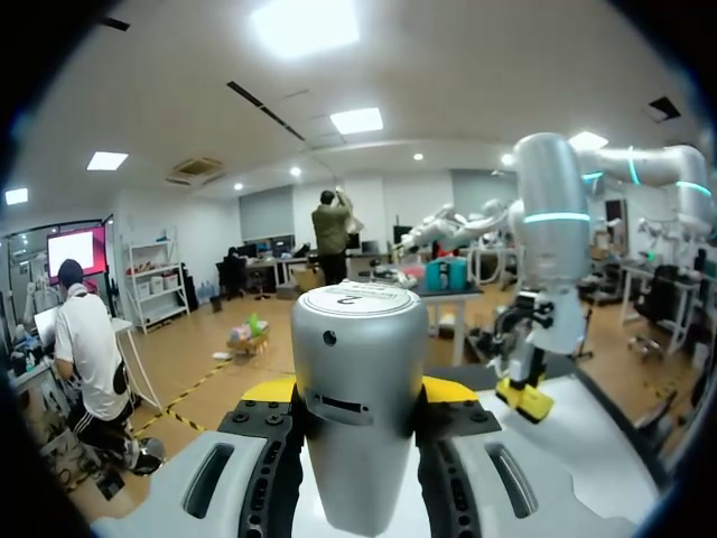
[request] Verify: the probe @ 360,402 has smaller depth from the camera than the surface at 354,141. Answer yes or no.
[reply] Yes
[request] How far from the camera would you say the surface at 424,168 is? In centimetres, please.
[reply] 462.1 centimetres
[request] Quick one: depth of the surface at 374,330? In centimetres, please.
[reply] 6.8 centimetres
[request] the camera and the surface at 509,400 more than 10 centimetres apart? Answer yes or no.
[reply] Yes
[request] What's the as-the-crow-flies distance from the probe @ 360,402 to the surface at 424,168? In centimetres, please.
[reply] 529.5 centimetres
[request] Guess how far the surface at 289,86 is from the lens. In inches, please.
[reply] 64.7 inches
